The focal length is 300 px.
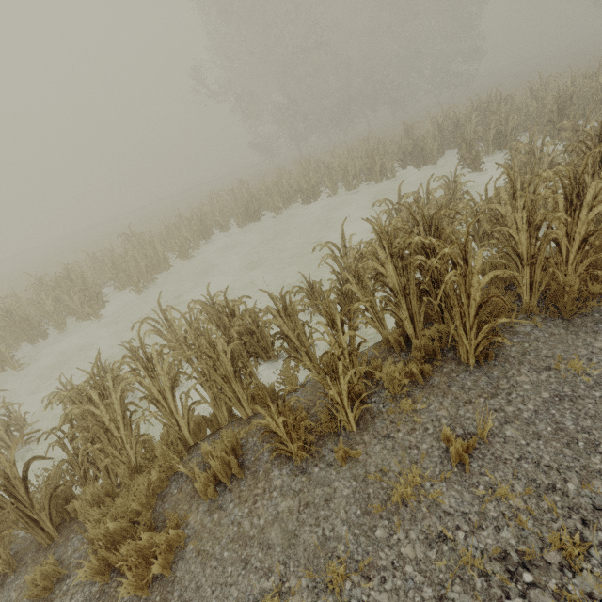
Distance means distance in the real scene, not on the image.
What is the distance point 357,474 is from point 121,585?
2.55 metres

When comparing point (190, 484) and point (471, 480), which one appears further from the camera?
point (190, 484)

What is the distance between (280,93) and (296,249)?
83.7ft

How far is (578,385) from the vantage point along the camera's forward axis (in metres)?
3.17

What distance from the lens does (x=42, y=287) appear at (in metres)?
11.0

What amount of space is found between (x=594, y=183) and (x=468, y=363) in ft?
7.83

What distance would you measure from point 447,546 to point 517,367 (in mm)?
2165

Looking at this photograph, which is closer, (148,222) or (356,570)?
(356,570)

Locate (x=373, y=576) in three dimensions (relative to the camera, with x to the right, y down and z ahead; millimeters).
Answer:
(585, 2208, 2416)

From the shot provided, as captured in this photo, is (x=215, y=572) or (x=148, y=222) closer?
(x=215, y=572)

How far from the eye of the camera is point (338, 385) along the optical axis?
126 inches

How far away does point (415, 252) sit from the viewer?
3863mm

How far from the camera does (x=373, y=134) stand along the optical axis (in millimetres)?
30391

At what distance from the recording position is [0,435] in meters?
5.68

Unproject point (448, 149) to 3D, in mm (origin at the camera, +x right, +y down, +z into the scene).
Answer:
(7665, -7909, 15672)

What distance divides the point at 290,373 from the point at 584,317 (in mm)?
3997

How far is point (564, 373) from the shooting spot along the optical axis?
3.32m

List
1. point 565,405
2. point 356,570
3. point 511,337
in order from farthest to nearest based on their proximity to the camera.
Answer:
point 511,337, point 565,405, point 356,570

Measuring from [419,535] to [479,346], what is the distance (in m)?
2.07

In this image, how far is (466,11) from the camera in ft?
91.6

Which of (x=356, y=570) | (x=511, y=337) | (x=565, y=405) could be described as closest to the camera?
(x=356, y=570)

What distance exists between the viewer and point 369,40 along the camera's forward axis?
99.3 ft
